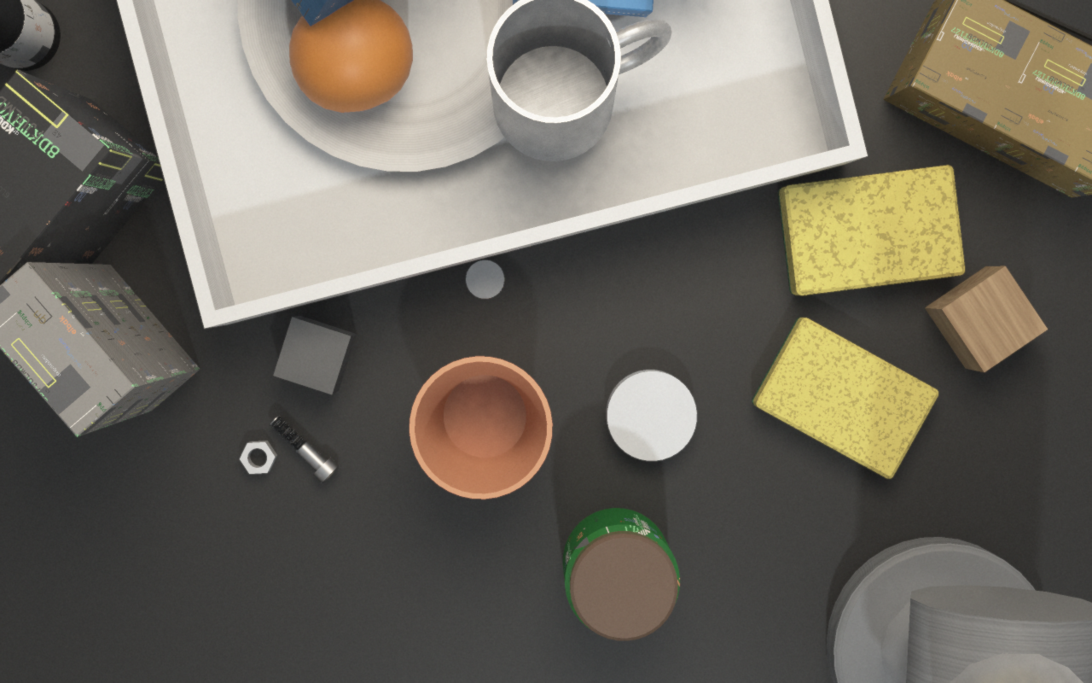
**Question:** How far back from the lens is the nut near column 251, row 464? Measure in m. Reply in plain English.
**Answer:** Estimated at 1.090 metres.

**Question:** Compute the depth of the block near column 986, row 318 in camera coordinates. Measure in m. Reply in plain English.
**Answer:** Roughly 1.052 metres.

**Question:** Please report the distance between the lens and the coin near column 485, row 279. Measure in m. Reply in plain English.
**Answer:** Roughly 1.093 metres.

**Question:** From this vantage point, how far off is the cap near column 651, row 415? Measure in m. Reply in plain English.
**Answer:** I'd estimate 1.079 metres.

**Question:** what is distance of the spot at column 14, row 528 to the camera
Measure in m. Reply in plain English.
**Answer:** The depth is 1.099 metres.

